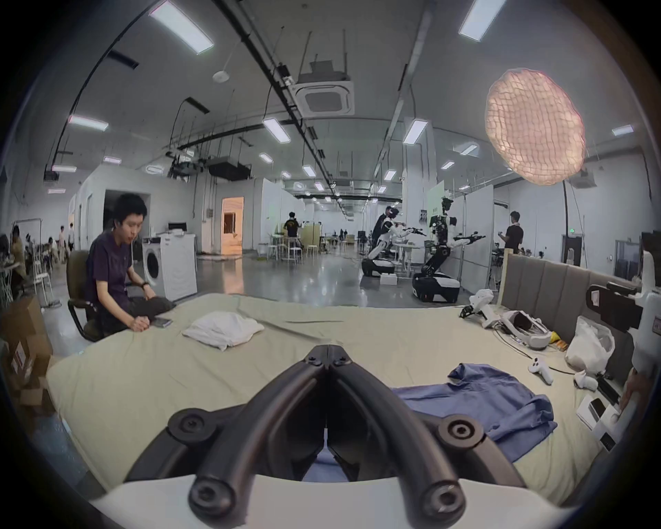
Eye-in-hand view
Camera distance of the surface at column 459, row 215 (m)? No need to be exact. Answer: Relative to the camera, the surface at column 459, row 215 sits at a depth of 3.2 m.
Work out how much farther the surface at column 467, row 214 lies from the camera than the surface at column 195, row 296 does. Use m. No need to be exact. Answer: Taking the surface at column 195, row 296 as the reference, the surface at column 467, row 214 is farther away by 0.6 m.
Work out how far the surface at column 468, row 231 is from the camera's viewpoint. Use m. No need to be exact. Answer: The surface at column 468, row 231 lies at roughly 2.9 m from the camera.
